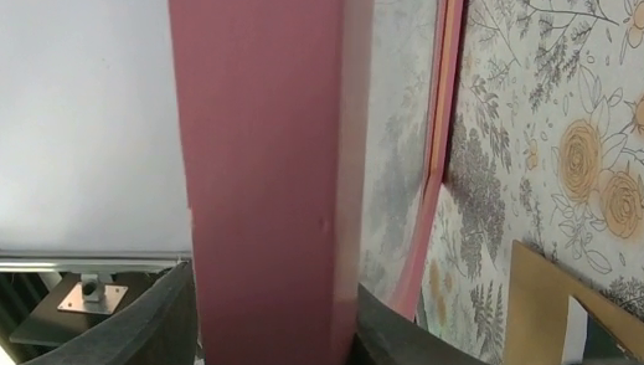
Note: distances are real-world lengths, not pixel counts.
[request] Measure the straight-line distance from the spot at pixel 235,3 to the spot at pixel 42,262.
[reply] Estimated: 44.4 inches.
[request] does the spot at pixel 127,281 sit further than 80 inches away from the lens
[reply] no
[request] How far from the camera would you say the spot at pixel 235,3 is?
[reply] The camera is 2.5 inches from the spot at pixel 235,3.
